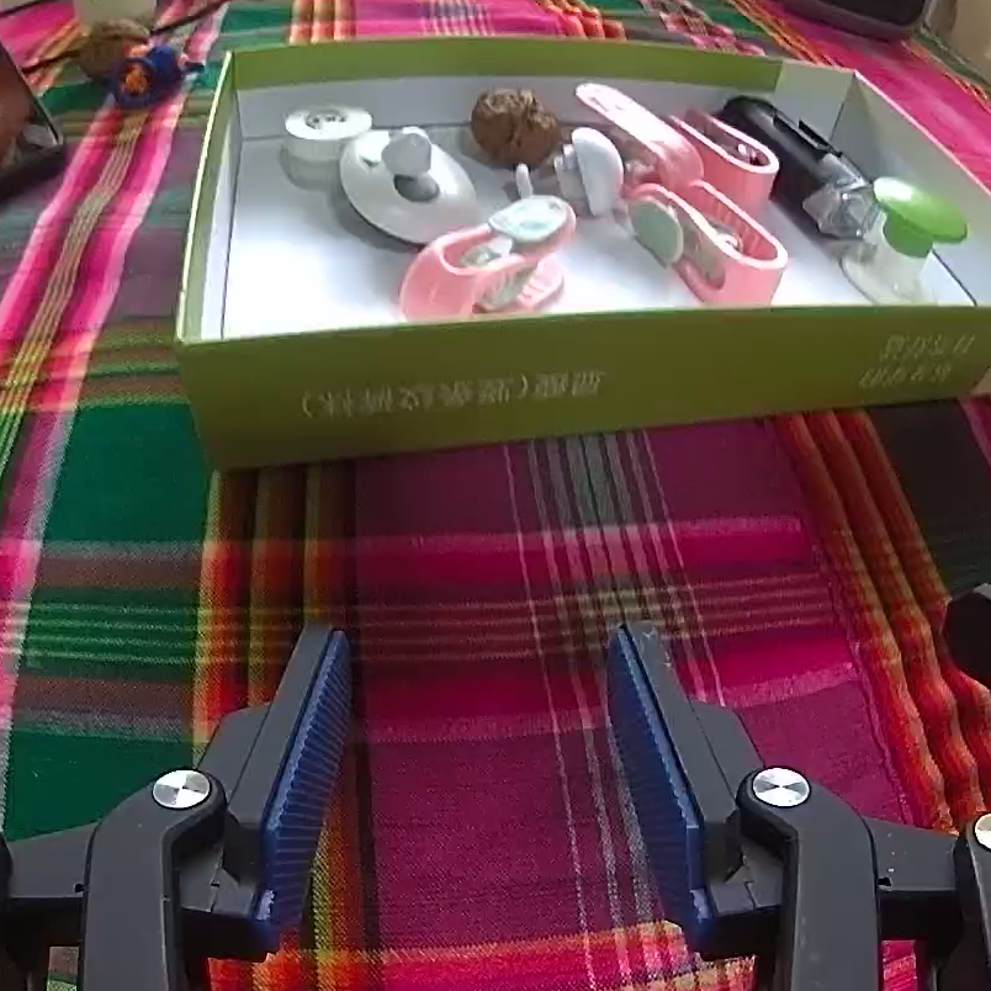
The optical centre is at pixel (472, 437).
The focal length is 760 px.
> Report x, y, z in millimetres for the rough brown nut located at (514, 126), relative to the camera, with axes x right, y down, z forward.
(11, -98, 215)
